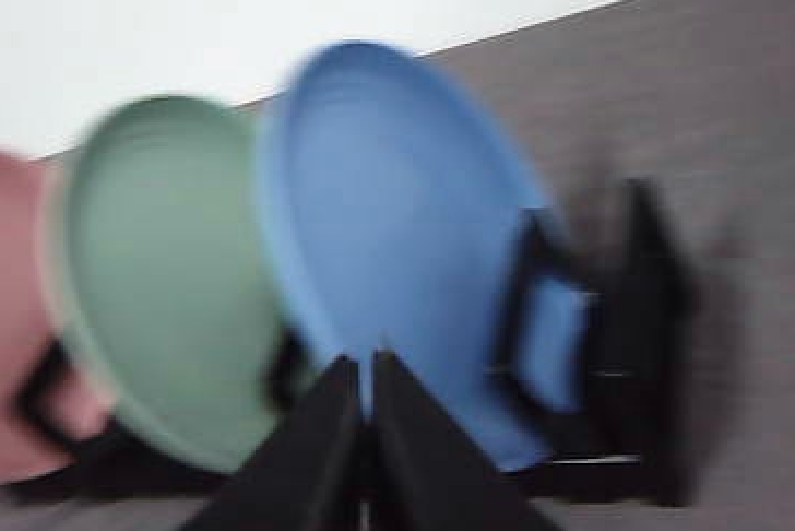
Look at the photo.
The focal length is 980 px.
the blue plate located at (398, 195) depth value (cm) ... 46.4
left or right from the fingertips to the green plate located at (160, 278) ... left
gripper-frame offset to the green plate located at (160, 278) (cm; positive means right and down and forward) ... [-9.9, 16.3, 32.6]
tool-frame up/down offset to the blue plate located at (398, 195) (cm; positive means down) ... 11.6
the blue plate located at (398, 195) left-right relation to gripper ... right
